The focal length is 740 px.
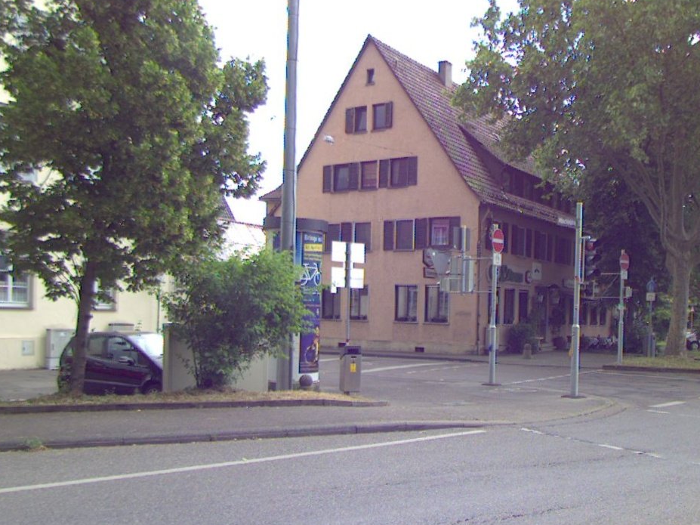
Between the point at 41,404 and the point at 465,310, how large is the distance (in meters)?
24.0

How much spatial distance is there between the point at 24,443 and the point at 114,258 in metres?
4.72

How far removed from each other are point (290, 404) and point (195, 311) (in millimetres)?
2132

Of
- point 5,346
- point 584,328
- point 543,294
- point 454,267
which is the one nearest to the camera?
point 454,267

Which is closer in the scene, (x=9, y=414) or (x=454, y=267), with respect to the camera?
(x=9, y=414)

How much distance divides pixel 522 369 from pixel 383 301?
12779 millimetres

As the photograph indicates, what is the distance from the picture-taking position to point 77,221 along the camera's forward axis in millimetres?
10186

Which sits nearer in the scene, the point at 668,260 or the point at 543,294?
the point at 668,260

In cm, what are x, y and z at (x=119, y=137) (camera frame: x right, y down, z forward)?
(-330, -172, 1115)

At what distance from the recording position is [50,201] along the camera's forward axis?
39.7 ft

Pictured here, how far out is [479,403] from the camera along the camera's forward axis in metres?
13.1

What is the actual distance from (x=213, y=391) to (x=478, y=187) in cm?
2320

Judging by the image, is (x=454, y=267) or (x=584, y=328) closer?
(x=454, y=267)

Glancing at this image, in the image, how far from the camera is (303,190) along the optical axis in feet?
125

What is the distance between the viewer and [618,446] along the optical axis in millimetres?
9032

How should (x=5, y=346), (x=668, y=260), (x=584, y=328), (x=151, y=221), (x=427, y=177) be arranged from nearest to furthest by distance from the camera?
1. (x=151, y=221)
2. (x=5, y=346)
3. (x=668, y=260)
4. (x=427, y=177)
5. (x=584, y=328)

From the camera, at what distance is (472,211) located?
32.4 meters

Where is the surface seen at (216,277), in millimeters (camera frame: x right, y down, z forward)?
(-2057, 239, 11741)

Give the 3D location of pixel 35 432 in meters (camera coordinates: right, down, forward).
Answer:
(-3.46, 1.82, 8.35)

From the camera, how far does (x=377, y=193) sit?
35452 mm

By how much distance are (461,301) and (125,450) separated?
25.5 metres

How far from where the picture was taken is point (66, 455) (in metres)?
7.75

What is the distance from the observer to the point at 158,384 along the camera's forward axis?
45.8 ft
